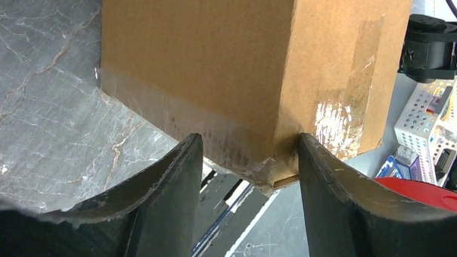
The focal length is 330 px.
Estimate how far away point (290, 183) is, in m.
0.146
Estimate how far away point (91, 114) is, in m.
0.269
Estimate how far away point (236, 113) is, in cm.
14.6
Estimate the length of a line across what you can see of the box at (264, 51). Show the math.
Real span ≈ 21.2 cm
Edges: (102, 51), (399, 51)
Apparent span = 399 - 102 = 297 px
